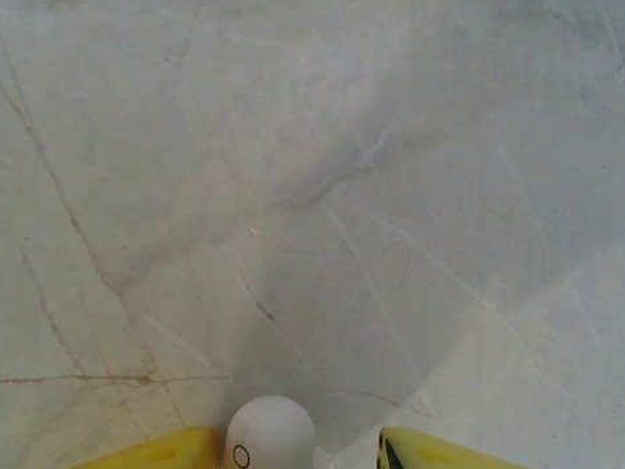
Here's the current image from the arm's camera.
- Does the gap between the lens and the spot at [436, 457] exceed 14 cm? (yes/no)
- No.
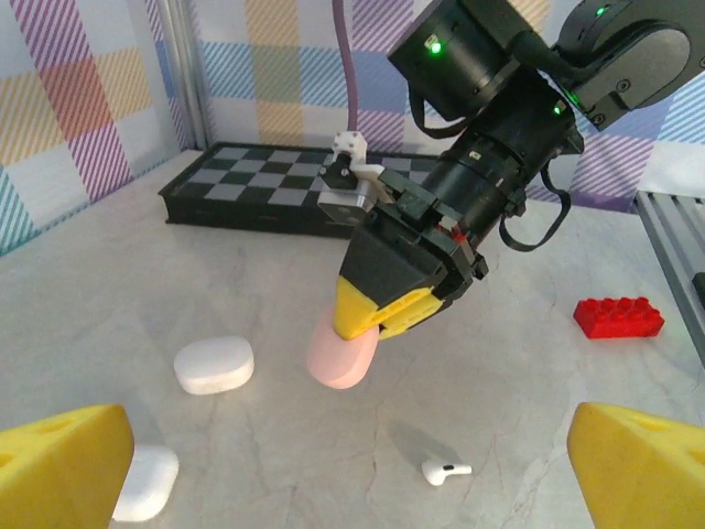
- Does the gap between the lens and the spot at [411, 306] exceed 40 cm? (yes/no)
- No.
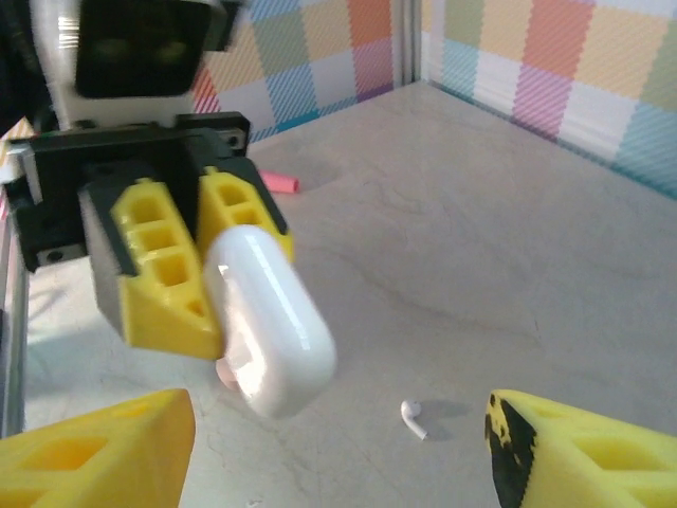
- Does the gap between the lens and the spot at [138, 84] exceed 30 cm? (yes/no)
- No.
